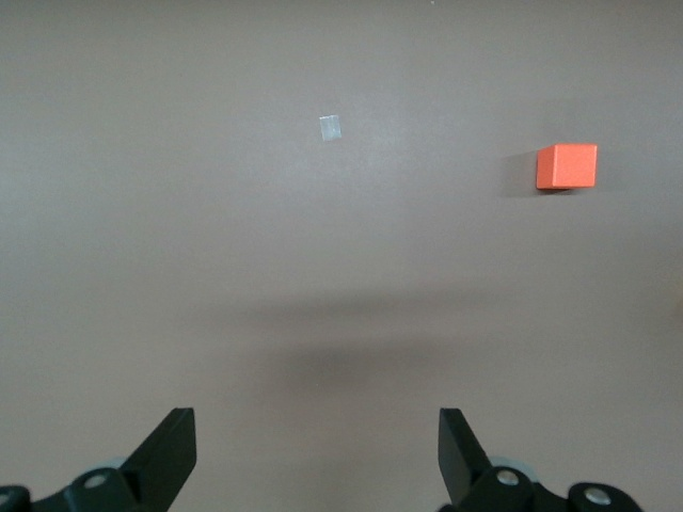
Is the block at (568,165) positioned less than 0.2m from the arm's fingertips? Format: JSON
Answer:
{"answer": false}
